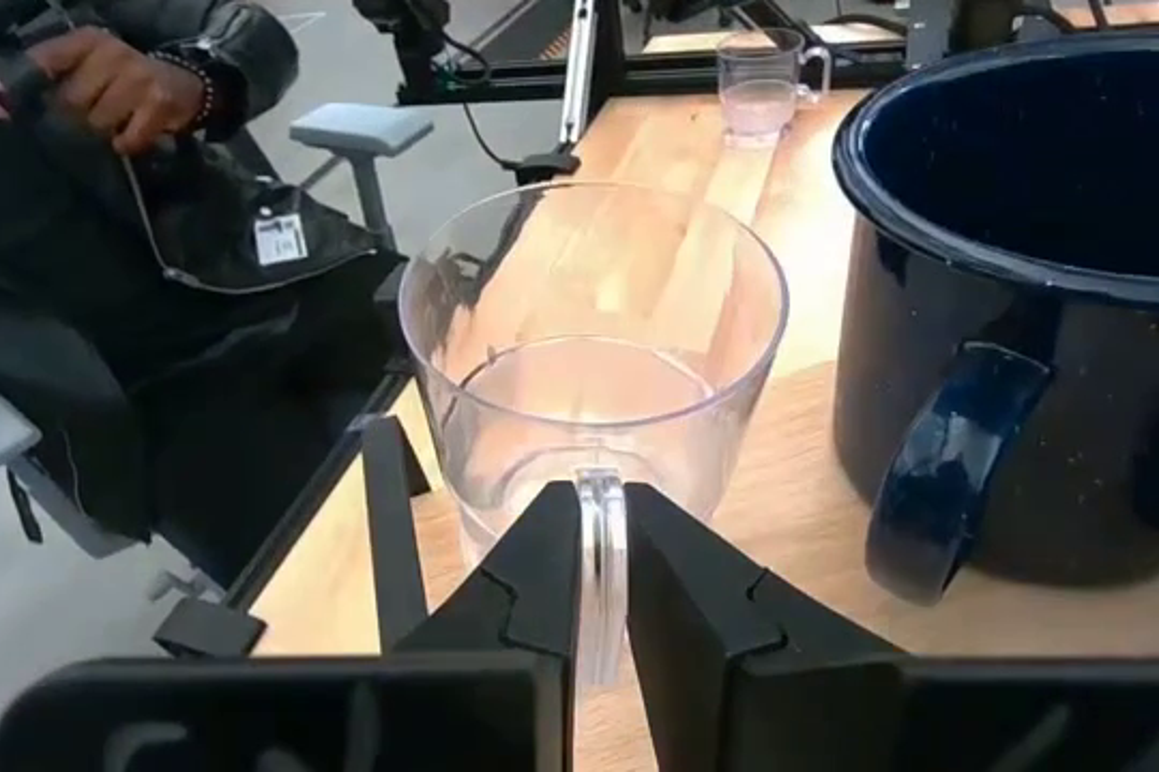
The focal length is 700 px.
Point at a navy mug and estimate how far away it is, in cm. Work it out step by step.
Pixel: (1037, 159)
Endpoints: (1034, 43), (1034, 580)
Size in the image = 580 - 43 = 537 px
True size ~ 12.4 cm
Distance from the camera = focal length * true size / size in the image = 700 * 12.4 / 537 = 16.2 cm
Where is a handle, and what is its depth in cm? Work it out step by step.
Pixel: (928, 507)
Endpoints: (892, 590), (1003, 348)
Size in the image = sqrt((1003 - 892)**2 + (590 - 348)**2) = 266 px
True size ~ 4.8 cm
Distance from the camera = focal length * true size / size in the image = 700 * 4.8 / 266 = 12.6 cm
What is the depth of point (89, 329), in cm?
84.5
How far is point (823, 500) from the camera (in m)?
0.19
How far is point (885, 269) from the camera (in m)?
0.14
